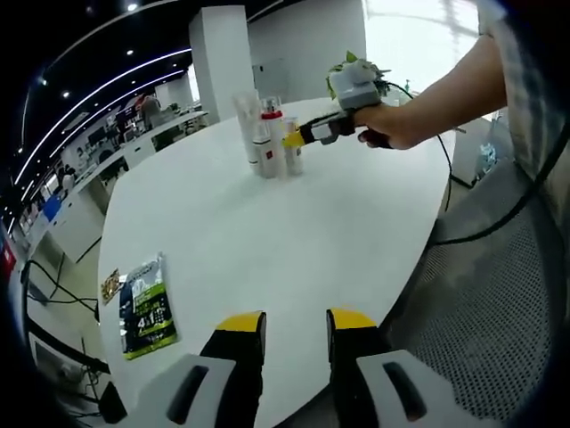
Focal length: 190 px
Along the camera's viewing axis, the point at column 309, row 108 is 37.8 inches out.
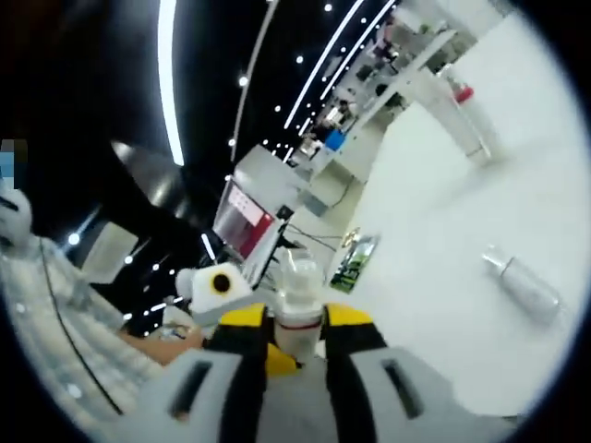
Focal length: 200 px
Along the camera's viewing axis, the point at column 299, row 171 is 162.4 inches out.
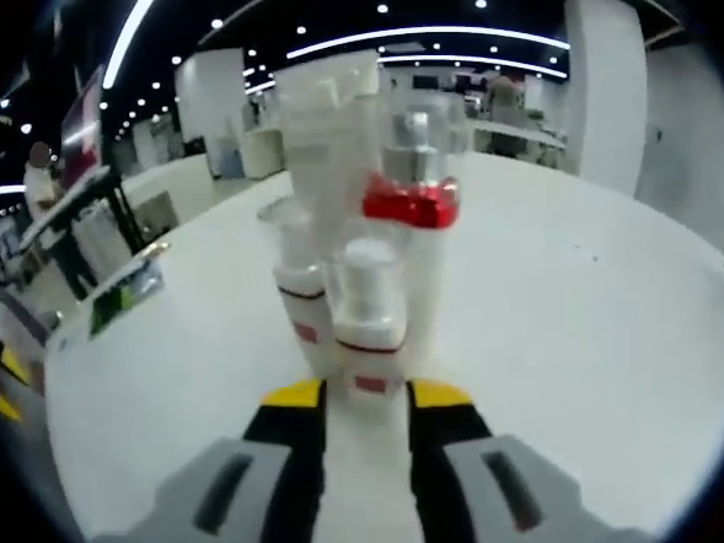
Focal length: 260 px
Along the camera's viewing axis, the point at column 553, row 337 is 6.7 inches out.
